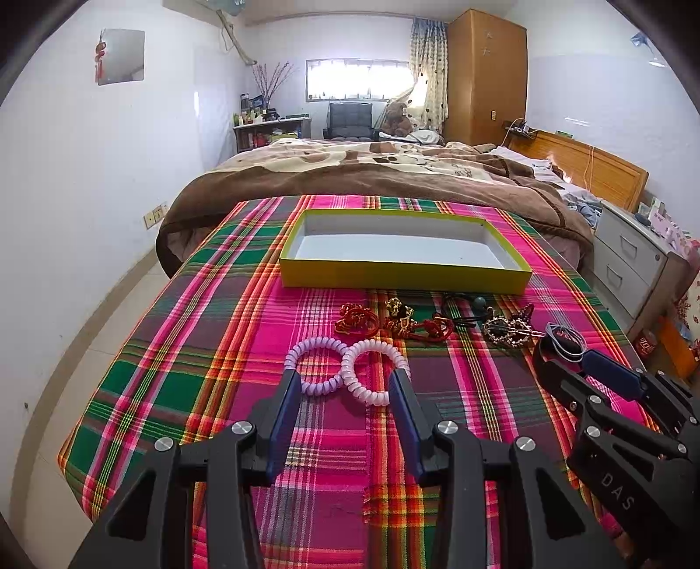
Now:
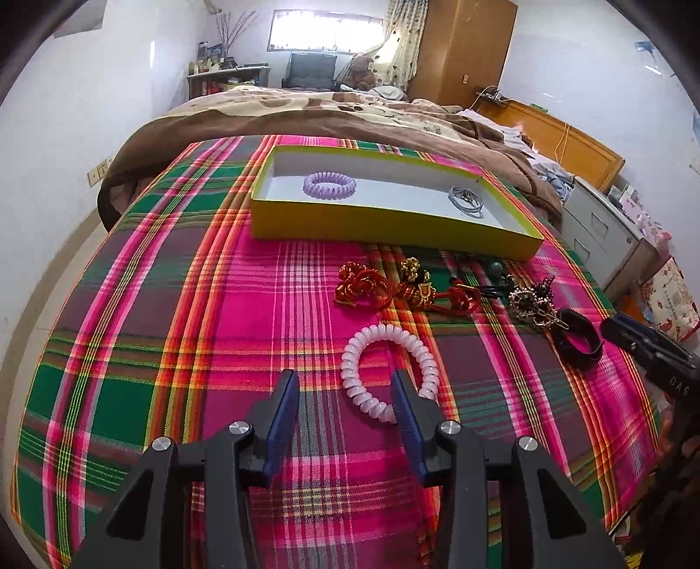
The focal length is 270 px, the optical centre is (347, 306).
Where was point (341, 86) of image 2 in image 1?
[380, 134]
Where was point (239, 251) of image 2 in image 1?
[272, 296]
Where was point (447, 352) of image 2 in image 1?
[416, 369]
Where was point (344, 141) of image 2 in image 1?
[369, 199]
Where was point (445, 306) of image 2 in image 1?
[422, 334]
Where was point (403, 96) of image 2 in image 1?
[439, 139]
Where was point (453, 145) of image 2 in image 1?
[482, 187]
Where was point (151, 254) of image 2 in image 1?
[208, 294]
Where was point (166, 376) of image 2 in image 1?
[213, 373]
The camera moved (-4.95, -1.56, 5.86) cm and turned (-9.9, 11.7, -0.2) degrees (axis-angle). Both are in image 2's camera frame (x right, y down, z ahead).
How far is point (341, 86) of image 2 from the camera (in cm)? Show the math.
Same point in image 1: (380, 134)
Lens distortion: too large to triangulate
Depth ≈ 189.7 cm
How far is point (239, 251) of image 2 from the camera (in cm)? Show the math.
Same point in image 1: (272, 296)
Lens distortion: too large to triangulate
Depth ≈ 18.2 cm
